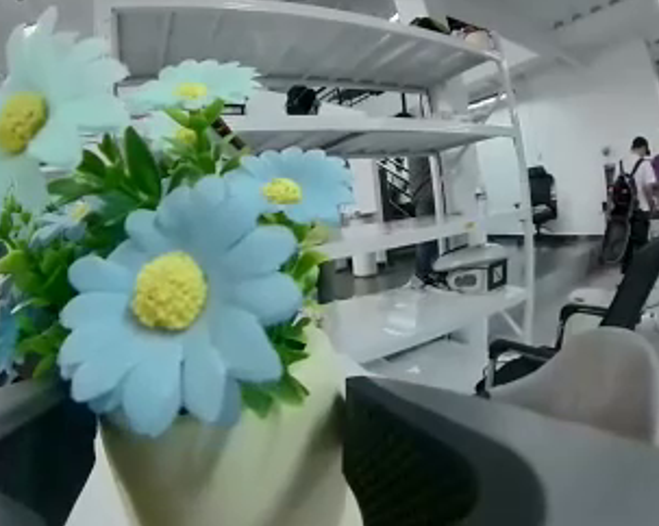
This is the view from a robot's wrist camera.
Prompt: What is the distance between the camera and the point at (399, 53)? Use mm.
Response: 1328 millimetres

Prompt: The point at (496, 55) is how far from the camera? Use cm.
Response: 156.3 centimetres

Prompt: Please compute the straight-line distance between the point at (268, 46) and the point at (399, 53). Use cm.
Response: 63.7 centimetres

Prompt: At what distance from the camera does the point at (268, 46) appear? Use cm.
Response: 99.4 centimetres

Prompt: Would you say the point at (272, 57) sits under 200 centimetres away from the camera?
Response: Yes

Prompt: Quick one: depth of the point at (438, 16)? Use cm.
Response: 187.4 centimetres

